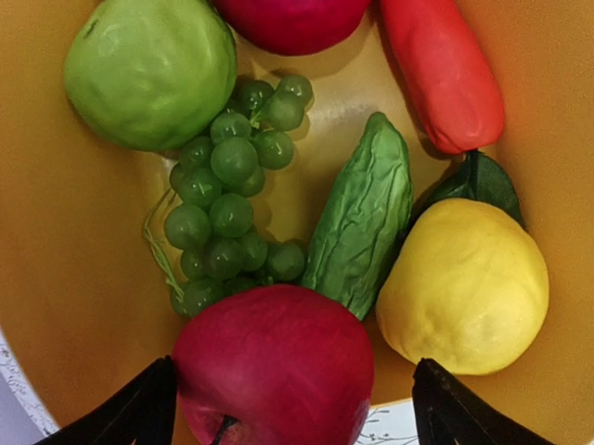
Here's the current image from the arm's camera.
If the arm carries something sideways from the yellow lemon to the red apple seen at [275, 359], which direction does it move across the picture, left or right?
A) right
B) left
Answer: B)
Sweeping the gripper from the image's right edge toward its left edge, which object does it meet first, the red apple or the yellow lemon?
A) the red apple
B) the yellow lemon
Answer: B)
